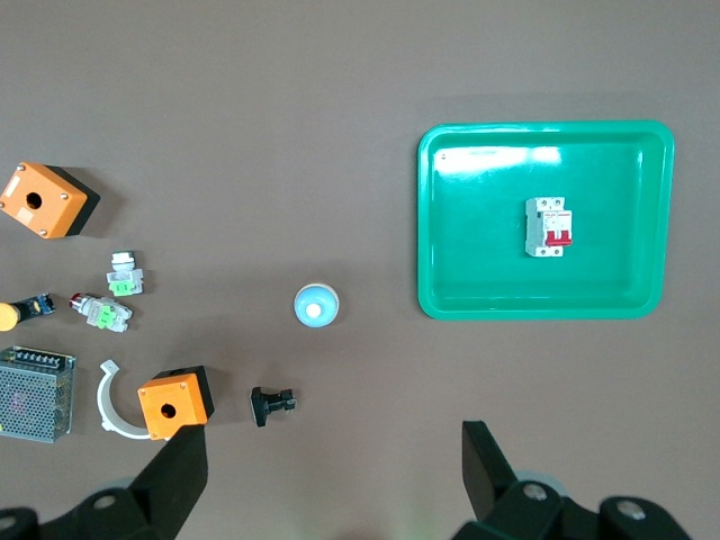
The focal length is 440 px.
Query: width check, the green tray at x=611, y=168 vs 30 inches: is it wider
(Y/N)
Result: N
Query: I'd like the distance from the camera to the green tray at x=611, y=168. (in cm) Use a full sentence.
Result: The distance between the lens and the green tray at x=611, y=168 is 59.3 centimetres.
